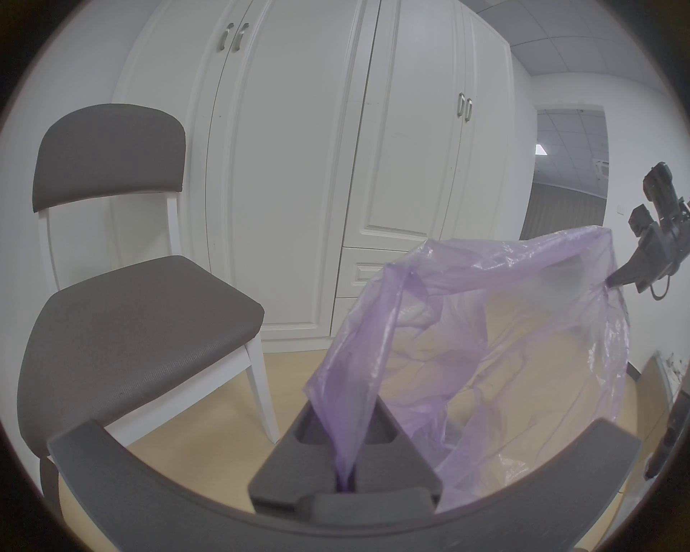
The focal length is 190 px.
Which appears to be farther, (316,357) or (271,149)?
(316,357)

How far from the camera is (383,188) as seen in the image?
0.536 meters

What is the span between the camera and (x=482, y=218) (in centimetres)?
71.0

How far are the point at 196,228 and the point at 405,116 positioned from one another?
0.698m

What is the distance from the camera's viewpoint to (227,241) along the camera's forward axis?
46.5 cm

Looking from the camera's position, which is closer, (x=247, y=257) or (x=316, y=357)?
(x=247, y=257)

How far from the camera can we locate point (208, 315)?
0.660 ft

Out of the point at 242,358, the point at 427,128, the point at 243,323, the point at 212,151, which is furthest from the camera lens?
the point at 427,128

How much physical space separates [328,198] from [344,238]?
128mm

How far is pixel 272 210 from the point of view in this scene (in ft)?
1.546

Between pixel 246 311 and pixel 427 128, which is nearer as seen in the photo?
pixel 246 311

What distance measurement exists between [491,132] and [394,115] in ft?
1.688

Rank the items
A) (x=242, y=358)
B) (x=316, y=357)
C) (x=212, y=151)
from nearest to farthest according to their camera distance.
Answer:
(x=242, y=358), (x=212, y=151), (x=316, y=357)

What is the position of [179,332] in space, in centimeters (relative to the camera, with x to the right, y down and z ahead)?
(-18.6, 6.2, 16.1)

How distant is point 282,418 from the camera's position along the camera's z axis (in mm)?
454

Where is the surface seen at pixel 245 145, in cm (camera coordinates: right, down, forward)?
(-25.3, -33.6, 37.8)

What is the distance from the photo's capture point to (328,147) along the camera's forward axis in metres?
0.442

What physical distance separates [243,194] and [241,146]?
0.126 m

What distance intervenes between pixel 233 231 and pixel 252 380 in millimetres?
386

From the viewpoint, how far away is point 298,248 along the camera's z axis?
21.15 inches

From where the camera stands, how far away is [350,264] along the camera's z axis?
60.7 cm

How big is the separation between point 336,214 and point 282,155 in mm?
222

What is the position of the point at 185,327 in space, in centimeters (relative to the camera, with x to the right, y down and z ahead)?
(-18.5, 5.8, 17.1)
